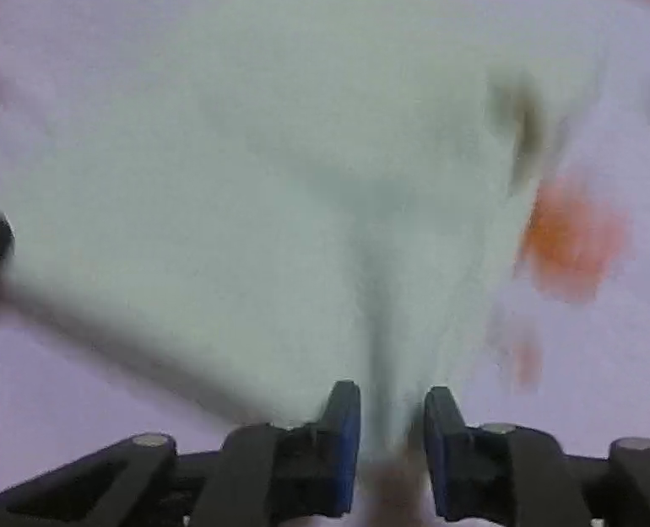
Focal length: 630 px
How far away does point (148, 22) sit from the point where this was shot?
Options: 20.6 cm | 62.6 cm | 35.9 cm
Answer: 35.9 cm
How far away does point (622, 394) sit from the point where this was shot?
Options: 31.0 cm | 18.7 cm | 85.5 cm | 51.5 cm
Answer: 18.7 cm
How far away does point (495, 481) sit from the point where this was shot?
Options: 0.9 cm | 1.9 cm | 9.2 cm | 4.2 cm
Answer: 9.2 cm
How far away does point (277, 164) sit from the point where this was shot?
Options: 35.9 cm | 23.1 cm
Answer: 23.1 cm
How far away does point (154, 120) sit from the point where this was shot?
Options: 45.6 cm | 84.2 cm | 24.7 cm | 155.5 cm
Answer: 24.7 cm
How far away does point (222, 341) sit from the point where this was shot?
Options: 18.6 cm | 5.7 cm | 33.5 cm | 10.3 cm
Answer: 18.6 cm
